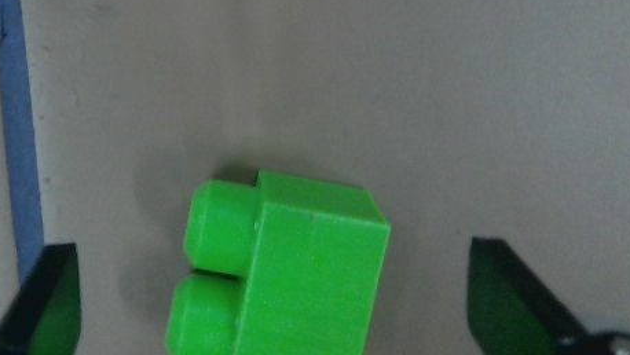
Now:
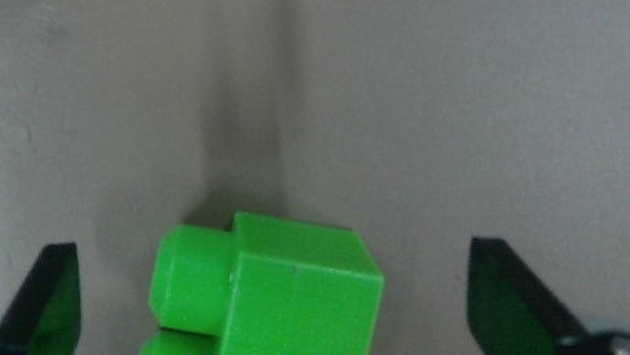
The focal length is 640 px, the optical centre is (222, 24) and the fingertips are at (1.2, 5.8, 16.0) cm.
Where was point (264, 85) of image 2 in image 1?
[287, 58]
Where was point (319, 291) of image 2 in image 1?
[333, 236]
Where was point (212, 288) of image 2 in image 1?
[239, 234]
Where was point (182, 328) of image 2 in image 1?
[212, 269]
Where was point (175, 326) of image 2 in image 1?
[206, 268]
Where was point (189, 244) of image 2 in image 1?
[218, 196]
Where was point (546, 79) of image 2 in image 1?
[543, 53]
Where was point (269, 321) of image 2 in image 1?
[288, 263]
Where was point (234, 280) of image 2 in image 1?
[258, 227]
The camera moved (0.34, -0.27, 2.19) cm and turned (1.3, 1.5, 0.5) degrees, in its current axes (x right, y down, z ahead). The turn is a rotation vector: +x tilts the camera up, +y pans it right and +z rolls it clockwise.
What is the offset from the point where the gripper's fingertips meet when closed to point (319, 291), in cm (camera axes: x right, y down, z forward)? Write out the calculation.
Same point in image 1: (333, 236)
Lens distortion: small
Without the rotation = (333, 236) rotated by (-1.3, -1.5, -0.5) degrees = (319, 250)
Parallax in y = 250 − 291 = -41 px
Pixels from centre = 250 − 24 = 226 px
Depth = (focal length × move down − pixels from centre × move ahead) / parallax = (640 × (-0.27) − 226 × 2.19) / (-41) = (-172.8 − 494.94) / (-41) = -667.74 / (-41) = 16.3 cm
Right of the camera = (x − centre x) × depth / focal length = (319 − 222) × 16.3 / 640 = 2.5 cm
Down from the camera = (y − centre y) × depth / focal length = (291 − 24) × 16.3 / 640 = 6.8 cm
From the fingertips = (right, down, depth) − fingertips = (2.5, 6.8, 16.3) − (1.2, 5.8, 16.0) = (1.3, 1.0, 0.3) cm
If I closed now, would that point be between the fingertips? maybe
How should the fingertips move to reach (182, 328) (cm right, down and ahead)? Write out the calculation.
Same point in image 1: (212, 269)
Lens distortion: small
Without the rotation = (212, 269) rotated by (-1.3, -1.5, -0.5) degrees = (197, 286)
Parallax in y = 286 − 328 = -42 px
Pixels from centre = 286 − 24 = 262 px
Depth = (focal length × move down − pixels from centre × move ahead) / parallax = (640 × (-0.27) − 262 × 2.19) / (-42) = (-172.8 − 573.78) / (-42) = -746.58 / (-42) = 17.8 cm
Right of the camera = (x − centre x) × depth / focal length = (182 − 222) × 17.8 / 640 = -1.1 cm
Down from the camera = (y − centre y) × depth / focal length = (328 − 24) × 17.8 / 640 = 8.5 cm
From the fingertips = (right, down, depth) − fingertips = (-1.1, 8.5, 17.8) − (1.2, 5.8, 16.0) = (-2.3, 2.7, 1.8) cm
If I closed now, would that point be between the fingertips? no
